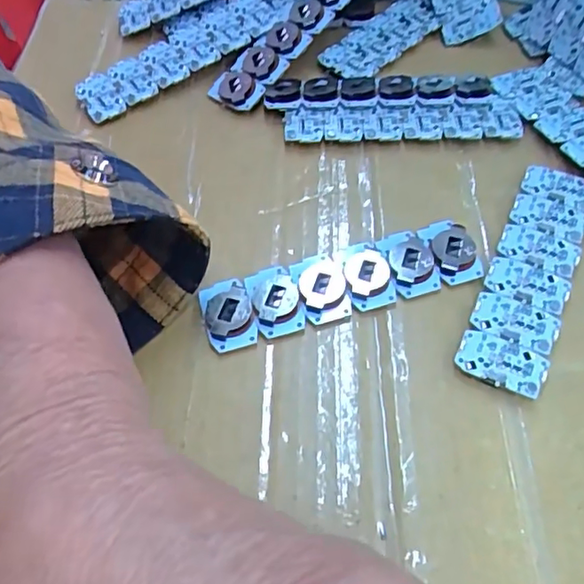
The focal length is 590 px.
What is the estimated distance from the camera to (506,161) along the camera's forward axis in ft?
0.858

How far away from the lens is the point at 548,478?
0.186 meters

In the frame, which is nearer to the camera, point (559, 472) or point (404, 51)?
point (559, 472)

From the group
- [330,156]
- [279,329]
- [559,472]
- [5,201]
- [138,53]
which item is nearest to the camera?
[5,201]

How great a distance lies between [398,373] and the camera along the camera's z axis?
20.9 cm

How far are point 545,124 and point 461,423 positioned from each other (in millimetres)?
149

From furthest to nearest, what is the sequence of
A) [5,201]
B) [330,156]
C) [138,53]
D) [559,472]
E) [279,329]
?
1. [138,53]
2. [330,156]
3. [279,329]
4. [559,472]
5. [5,201]

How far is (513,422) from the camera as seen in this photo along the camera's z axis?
19.5 cm

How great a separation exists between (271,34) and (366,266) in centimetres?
14.6

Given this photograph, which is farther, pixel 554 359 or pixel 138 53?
pixel 138 53

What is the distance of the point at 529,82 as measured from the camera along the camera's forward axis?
28.5cm

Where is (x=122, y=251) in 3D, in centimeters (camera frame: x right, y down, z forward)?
(-6.7, -1.6, 23.4)

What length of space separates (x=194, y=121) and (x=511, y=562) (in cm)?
22.8

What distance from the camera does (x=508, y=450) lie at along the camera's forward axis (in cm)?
19.0

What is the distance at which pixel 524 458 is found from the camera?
18.9 cm

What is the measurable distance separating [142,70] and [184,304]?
5.56 inches

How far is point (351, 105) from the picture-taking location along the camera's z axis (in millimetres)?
280

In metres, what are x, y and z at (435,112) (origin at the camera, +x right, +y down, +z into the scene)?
(0.067, -0.084, 0.276)

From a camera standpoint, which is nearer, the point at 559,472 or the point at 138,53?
the point at 559,472

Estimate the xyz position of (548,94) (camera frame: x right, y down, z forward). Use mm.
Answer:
(122, -94, 280)

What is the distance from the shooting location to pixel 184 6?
0.321 meters

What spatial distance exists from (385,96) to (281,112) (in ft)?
0.164
